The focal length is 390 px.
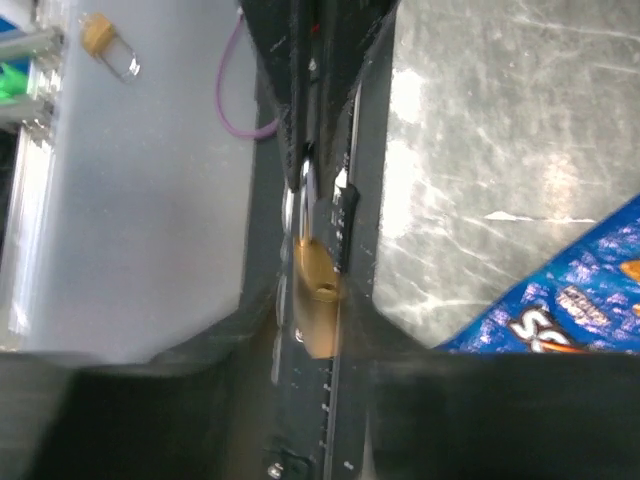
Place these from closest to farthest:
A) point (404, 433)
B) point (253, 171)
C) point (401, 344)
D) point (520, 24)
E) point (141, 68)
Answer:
point (404, 433), point (401, 344), point (520, 24), point (253, 171), point (141, 68)

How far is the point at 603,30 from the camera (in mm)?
349

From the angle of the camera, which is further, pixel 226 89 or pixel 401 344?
pixel 226 89

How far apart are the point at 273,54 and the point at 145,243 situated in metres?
0.47

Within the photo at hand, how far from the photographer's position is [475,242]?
1.215 feet

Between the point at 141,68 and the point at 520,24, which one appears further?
the point at 141,68

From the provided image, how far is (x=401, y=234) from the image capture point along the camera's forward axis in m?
0.40

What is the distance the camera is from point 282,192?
0.45 meters

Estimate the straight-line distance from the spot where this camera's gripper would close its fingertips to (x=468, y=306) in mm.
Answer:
261

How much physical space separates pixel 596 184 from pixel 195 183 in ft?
1.42

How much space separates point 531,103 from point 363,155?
6.62 inches

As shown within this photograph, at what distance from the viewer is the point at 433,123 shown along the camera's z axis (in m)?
0.40

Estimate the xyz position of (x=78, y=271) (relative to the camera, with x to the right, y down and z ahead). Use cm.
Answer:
(-36.0, 4.9, 56.4)

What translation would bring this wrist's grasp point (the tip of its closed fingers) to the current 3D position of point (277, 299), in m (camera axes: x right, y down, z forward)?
(-0.050, 0.050, 0.288)

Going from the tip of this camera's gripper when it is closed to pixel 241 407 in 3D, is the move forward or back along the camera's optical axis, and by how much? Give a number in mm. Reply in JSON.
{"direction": "back", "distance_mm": 47}

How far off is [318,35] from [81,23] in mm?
704

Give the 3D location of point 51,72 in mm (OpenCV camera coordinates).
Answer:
(-456, -273, 644)

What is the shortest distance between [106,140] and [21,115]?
179 mm

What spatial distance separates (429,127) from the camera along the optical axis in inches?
15.69

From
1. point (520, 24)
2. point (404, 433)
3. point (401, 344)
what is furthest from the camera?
point (520, 24)

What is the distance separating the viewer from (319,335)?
14.4 centimetres

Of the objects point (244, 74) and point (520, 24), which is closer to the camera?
point (520, 24)

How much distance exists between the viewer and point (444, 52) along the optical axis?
0.40 metres

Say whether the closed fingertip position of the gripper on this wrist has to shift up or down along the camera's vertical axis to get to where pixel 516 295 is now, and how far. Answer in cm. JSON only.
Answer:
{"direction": "down", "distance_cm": 3.0}

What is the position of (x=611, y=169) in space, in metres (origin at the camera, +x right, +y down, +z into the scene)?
(0.245, -0.059, 0.336)

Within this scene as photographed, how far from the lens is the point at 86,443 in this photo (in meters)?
0.04

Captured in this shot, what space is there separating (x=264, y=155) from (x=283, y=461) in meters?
0.34
